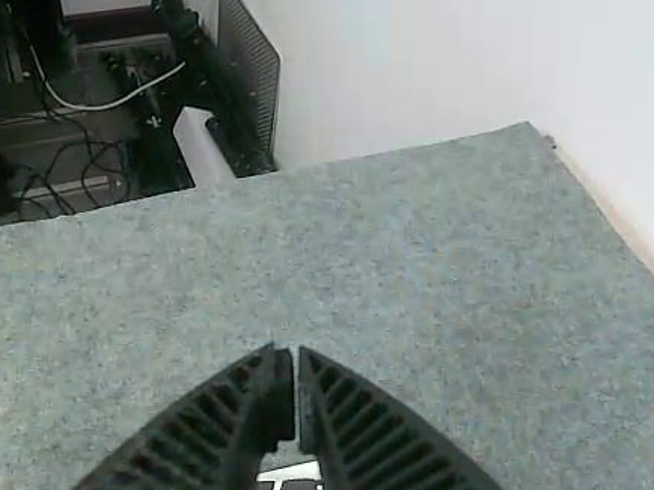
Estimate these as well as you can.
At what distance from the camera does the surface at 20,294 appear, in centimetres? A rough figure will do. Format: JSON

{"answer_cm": 42}

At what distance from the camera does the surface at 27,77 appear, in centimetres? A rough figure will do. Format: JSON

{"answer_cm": 163}

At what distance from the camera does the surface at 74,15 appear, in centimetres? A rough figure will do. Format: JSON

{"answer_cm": 169}

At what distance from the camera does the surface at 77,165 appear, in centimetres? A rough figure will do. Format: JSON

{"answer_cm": 147}

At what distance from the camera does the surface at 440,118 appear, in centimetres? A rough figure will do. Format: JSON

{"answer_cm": 69}

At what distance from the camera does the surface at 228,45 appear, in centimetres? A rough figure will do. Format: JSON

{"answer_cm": 135}

